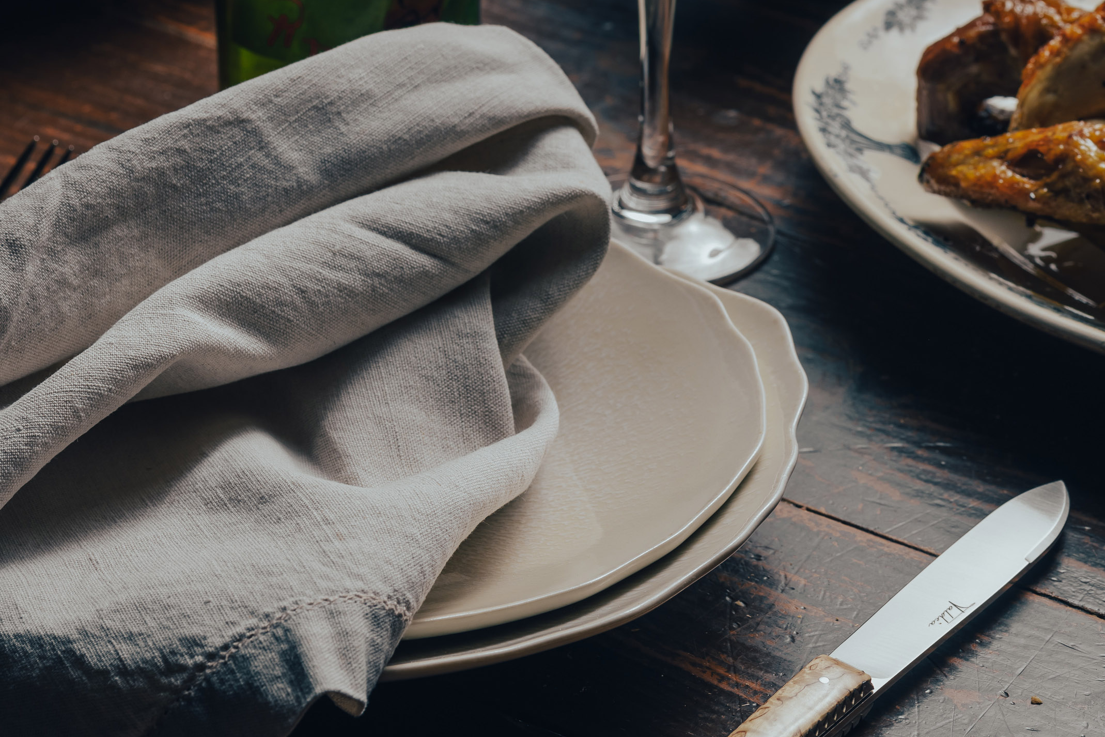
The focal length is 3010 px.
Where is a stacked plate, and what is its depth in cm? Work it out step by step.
Position in the image: (622, 469)
Edges: (419, 676), (753, 299)
Span in pixels = √((753 - 419)² + (676 - 299)²) = 504 px
True span ≈ 12.4 cm
Distance from the camera = focal length × true span / span in pixels = 3010 × 12.4 / 504 = 74.1 cm
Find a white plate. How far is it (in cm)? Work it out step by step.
Position in the image: (684, 557)
Edges: (383, 676), (802, 393)
Span in pixels = √((802 - 383)² + (676 - 393)²) = 506 px
True span ≈ 12.0 cm
Distance from the camera = focal length × true span / span in pixels = 3010 × 12.0 / 506 = 71.4 cm
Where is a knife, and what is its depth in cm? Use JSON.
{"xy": [815, 710], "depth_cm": 69.7}
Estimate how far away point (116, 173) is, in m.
0.758
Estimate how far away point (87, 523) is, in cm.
69.8
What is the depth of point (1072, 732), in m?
0.715
